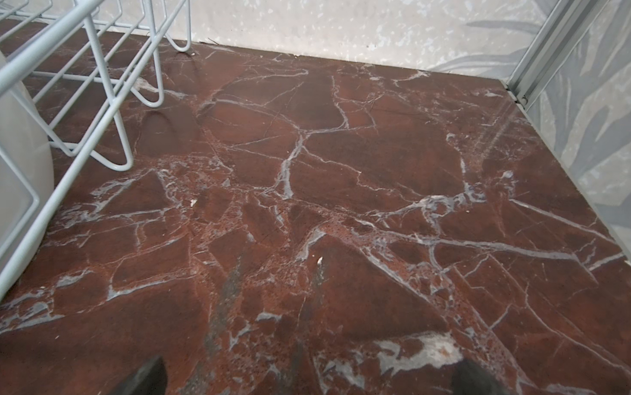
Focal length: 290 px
Q1. Tell me the distance between the camera and the spot at x=426, y=197.
[a] 43.5 centimetres
[b] 25.1 centimetres
A1. [b]

Q2. Taking depth into account, what's the distance between the spot at x=48, y=374 and the spot at x=226, y=100?
[a] 17.0 centimetres
[b] 24.0 centimetres
A2. [b]

Q3. How far does the spot at x=380, y=330 sit from the spot at x=425, y=36?
[a] 18.2 centimetres
[b] 38.4 centimetres
[c] 4.1 centimetres
[d] 8.7 centimetres
A3. [b]

Q4. The spot at x=226, y=100 is less than 20 centimetres from camera, true?
[a] Yes
[b] No
A4. [b]

Q5. Taking depth into account, what's the distance between the spot at x=167, y=346 and the spot at x=545, y=115?
[a] 14.4 centimetres
[b] 33.7 centimetres
[c] 22.0 centimetres
[d] 51.4 centimetres
A5. [d]

Q6. i need the depth for the spot at x=425, y=36
[a] 41.1 centimetres
[b] 69.5 centimetres
A6. [a]

Q7. What depth does the camera see the spot at x=48, y=374 at?
[a] 13.8 centimetres
[b] 9.6 centimetres
A7. [a]

Q8. Is the camera more than 39 centimetres away from the spot at x=380, y=330?
[a] No
[b] Yes
A8. [a]

